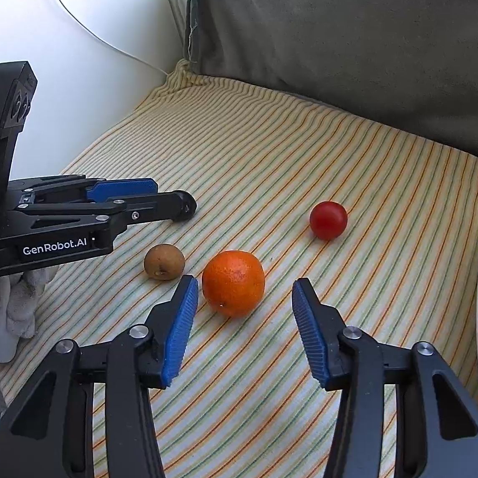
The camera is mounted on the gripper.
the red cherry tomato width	26mm
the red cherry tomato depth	155mm
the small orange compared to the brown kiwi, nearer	the small orange
